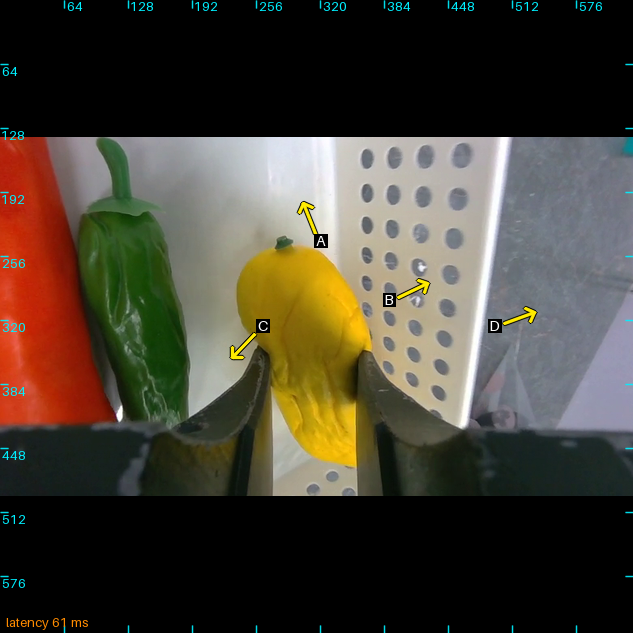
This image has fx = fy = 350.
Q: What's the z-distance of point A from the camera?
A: 0.168 m
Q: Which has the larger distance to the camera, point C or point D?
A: point D
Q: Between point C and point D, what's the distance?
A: 0.372 m
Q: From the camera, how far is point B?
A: 0.152 m
